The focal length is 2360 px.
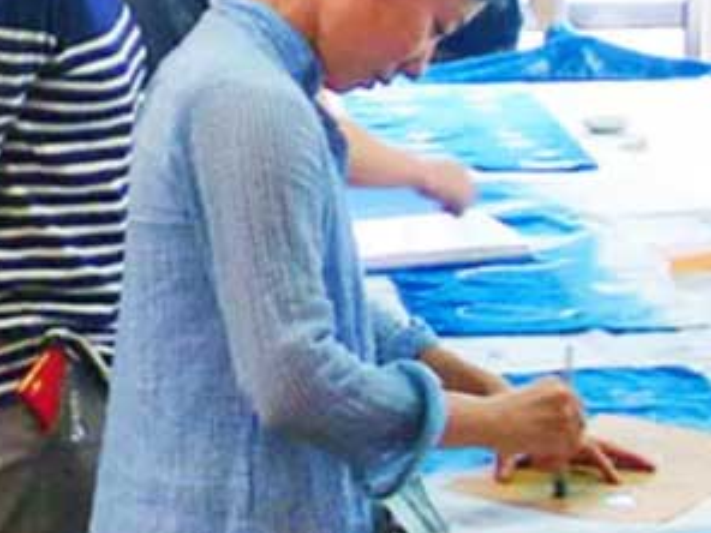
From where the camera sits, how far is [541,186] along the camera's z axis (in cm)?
310

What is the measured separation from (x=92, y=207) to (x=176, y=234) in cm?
47

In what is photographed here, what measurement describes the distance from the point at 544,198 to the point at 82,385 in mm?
1170

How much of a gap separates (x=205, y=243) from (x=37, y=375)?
19.7 inches

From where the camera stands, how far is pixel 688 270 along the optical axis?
2673 mm

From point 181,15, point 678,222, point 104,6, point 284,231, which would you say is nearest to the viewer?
point 284,231

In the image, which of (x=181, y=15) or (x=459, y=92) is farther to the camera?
(x=459, y=92)

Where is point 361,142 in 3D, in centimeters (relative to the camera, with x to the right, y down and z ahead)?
(1, -14, 262)

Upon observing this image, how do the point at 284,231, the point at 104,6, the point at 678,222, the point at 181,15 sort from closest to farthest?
the point at 284,231
the point at 104,6
the point at 181,15
the point at 678,222

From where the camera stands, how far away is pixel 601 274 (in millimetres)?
2656

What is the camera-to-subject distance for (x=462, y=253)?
2.70 metres

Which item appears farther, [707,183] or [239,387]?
[707,183]

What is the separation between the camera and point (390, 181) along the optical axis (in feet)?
8.68

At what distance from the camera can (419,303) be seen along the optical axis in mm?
2548

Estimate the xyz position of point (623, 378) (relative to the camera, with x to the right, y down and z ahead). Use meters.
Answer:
(0.26, 0.11, 2.27)

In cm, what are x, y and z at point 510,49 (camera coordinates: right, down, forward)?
(26, -37, 403)

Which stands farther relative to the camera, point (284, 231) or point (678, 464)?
point (678, 464)

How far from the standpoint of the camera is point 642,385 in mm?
2245

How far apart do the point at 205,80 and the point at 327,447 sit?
25cm

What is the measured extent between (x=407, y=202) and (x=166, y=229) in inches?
58.0

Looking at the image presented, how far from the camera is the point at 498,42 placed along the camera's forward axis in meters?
4.02

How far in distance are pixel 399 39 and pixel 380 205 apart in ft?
4.48

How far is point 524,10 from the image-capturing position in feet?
14.0
